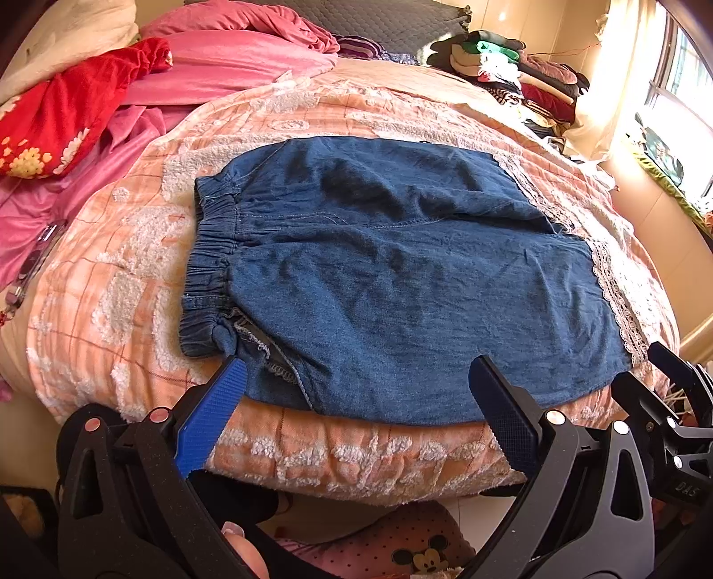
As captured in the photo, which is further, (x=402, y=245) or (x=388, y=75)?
(x=388, y=75)

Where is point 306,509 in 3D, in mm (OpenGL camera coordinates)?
(-96, -443, -399)

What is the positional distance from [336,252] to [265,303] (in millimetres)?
73

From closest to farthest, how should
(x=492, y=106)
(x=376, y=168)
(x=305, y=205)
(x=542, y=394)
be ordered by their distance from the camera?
(x=542, y=394) < (x=305, y=205) < (x=376, y=168) < (x=492, y=106)

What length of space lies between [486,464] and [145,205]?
0.444 m

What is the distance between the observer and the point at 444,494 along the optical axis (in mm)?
177

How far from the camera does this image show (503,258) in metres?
0.244

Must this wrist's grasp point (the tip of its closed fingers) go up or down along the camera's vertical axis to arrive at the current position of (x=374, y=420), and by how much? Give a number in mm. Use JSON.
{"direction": "down", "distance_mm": 50}

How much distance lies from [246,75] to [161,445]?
734 mm

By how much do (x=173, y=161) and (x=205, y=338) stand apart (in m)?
0.276

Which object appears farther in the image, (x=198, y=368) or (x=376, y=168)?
(x=376, y=168)

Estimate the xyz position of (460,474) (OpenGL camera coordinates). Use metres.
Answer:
(0.084, -0.152, -0.169)

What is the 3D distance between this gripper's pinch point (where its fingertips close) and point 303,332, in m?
0.046

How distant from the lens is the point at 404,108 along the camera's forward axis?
50.4 centimetres

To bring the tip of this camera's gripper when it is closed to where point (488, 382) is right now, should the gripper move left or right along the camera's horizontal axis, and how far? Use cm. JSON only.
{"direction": "right", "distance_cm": 5.0}

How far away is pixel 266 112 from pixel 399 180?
35.7 cm

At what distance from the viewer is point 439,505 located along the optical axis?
0.326 meters

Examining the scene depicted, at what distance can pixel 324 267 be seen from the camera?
0.684 ft

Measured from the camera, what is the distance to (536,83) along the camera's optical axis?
1.144 meters

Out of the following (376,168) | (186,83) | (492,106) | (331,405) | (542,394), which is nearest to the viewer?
(331,405)

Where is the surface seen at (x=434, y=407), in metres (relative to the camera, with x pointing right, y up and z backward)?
(0.053, -0.082, -0.166)

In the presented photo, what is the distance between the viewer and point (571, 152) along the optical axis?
1150 mm

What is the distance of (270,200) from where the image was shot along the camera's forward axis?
0.811ft

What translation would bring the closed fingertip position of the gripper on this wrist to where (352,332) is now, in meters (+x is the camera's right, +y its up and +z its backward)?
(-0.002, 0.002, -0.054)

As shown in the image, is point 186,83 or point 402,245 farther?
point 186,83

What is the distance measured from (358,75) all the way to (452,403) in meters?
1.102

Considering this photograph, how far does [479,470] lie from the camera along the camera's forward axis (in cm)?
17.1
